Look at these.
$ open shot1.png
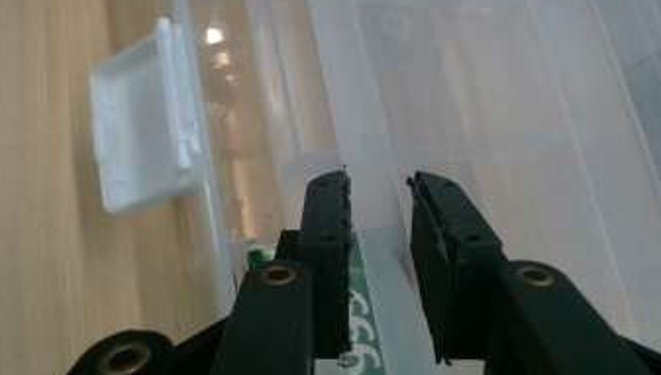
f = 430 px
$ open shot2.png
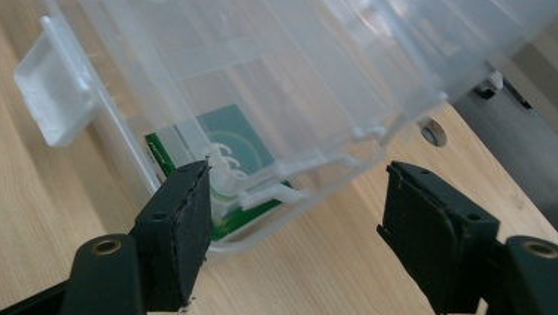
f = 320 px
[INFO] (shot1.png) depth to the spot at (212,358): 0.068 m
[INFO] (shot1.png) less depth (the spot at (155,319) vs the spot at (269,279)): The spot at (269,279)
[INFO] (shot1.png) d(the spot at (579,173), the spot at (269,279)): 0.225 m
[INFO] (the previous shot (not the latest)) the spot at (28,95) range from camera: 0.229 m
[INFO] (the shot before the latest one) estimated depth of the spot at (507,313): 0.066 m
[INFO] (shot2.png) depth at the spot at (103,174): 0.265 m
